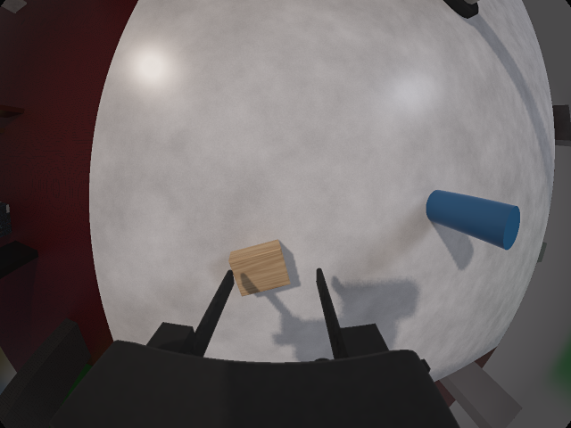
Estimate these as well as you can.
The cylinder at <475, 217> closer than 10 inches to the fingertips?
Yes
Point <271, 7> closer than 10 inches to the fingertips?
Yes
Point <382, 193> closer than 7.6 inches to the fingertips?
Yes
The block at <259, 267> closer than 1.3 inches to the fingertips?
Yes
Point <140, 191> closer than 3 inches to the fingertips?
No
